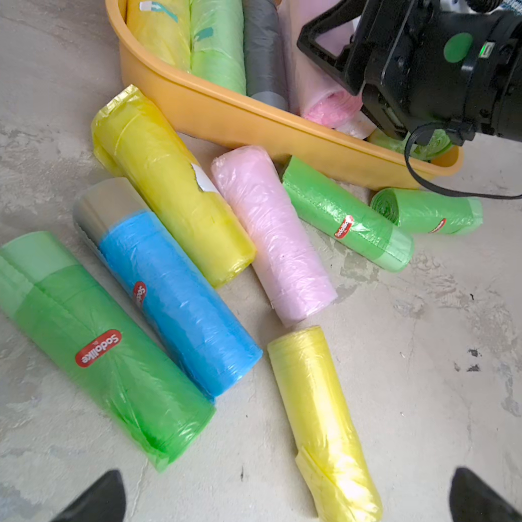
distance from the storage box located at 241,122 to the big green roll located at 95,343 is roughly 18.3 cm
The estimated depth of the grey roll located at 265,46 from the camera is 29.9 cm.
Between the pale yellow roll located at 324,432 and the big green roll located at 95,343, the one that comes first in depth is the big green roll.
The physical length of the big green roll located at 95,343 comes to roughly 14.0 cm.
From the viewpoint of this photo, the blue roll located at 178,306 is 21.1 cm away.
